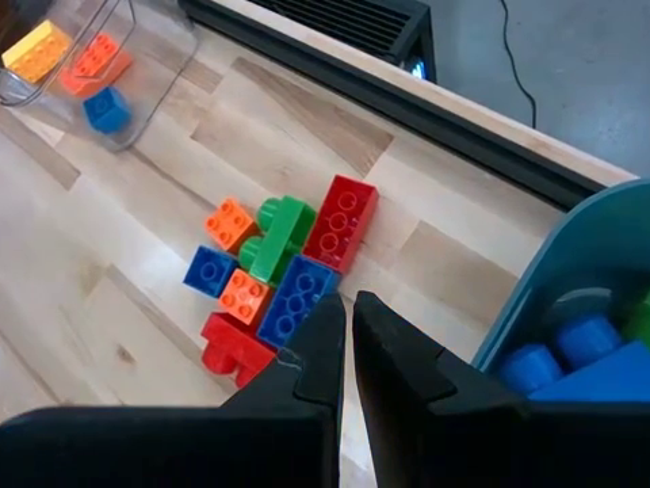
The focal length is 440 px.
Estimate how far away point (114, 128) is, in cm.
41.6
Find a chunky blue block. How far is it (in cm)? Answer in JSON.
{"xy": [106, 107], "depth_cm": 40.2}
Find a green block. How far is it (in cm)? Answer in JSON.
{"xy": [286, 216], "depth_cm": 31.3}
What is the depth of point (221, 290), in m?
0.330
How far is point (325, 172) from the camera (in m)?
0.347
